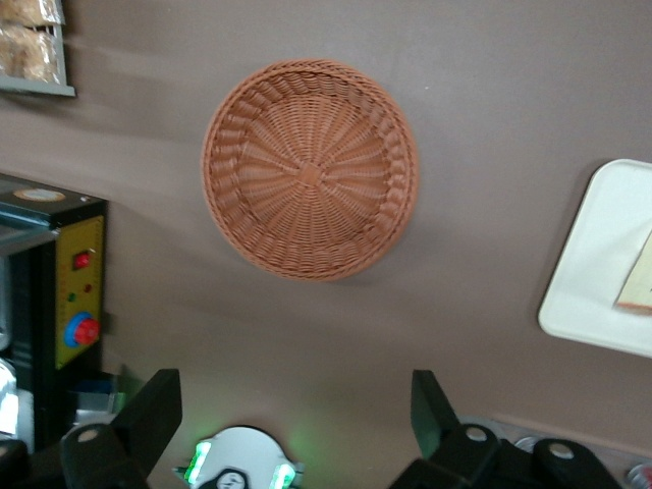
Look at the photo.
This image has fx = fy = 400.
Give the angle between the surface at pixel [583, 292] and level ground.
approx. 1 degree
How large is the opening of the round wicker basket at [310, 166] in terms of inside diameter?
approx. 27.4 cm
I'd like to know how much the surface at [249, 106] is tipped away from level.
approx. 56 degrees
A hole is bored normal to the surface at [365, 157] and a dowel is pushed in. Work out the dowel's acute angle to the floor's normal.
approx. 1 degree
